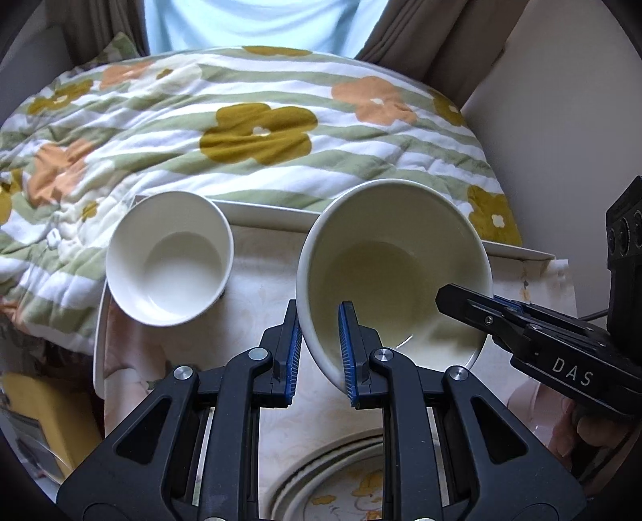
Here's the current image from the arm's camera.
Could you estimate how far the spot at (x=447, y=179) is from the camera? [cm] roughly 61.5 centimetres
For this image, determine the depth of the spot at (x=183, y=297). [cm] roughly 18.9 centimetres
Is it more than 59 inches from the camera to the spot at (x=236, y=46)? no
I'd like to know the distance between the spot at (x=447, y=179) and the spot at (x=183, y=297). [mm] roughly 680 millimetres
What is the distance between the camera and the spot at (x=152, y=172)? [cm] roughly 41.4 centimetres
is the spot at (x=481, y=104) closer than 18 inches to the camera no
